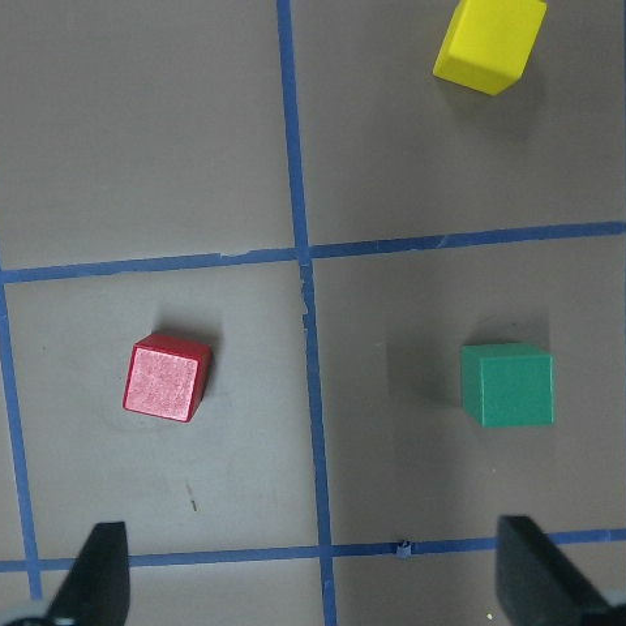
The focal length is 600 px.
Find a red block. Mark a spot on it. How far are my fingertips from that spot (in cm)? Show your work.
Where the fingertips would meet: pixel (307, 532), depth ≈ 16.0 cm
Red block: pixel (168, 365), depth ≈ 42.1 cm
Ahead = object depth - fingertip depth = 42.1 - 16.0 = 26.1 cm
Right of the fingertips ≈ -7.6 cm
Down from the fingertips ≈ -2.2 cm
Total distance = sqrt(ahead^2 + right^2 + down^2) = sqrt(26.1^2 + (-7.6)^2 + (-2.2)^2) = 27.3 cm
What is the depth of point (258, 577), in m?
0.490
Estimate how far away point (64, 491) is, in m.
0.490
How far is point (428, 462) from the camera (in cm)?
47.2
